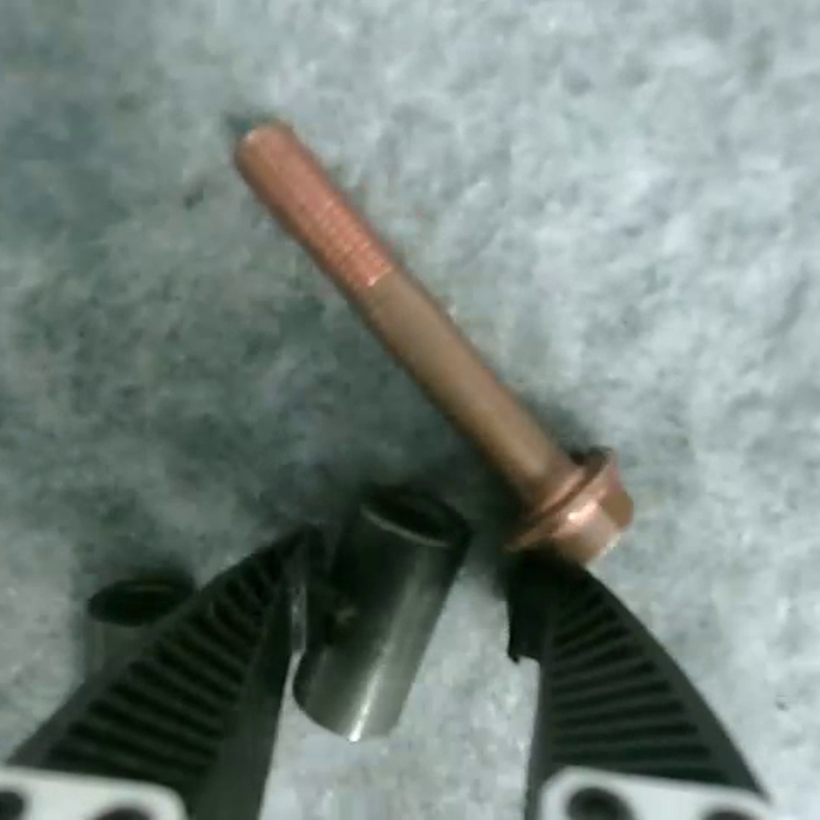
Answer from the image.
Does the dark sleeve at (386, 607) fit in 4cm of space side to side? Yes.
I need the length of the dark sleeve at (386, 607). ~3.9cm.
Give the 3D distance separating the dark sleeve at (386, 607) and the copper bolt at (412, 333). ~4.2cm.
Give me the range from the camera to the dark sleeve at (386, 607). ~11.4cm.
